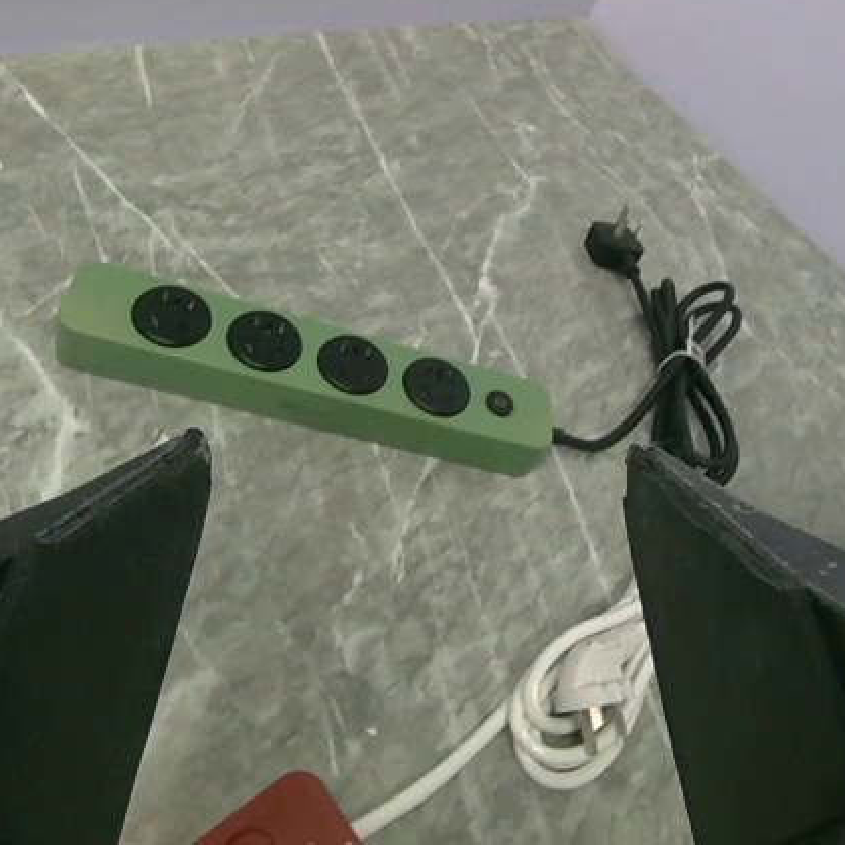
[request] how wide the green power strip near (x=136, y=328) is? Answer in a sentence.
[reply] I'd say 0.053 meters.
[request] Give me the longest visible dimension of the green power strip near (x=136, y=328). Tell me briefly.
[reply] close to 0.247 meters
[request] Along the viewing direction, how far away is the black plug near (x=613, y=243)? Tell me briefly.
[reply] Roughly 0.561 meters from the viewpoint.
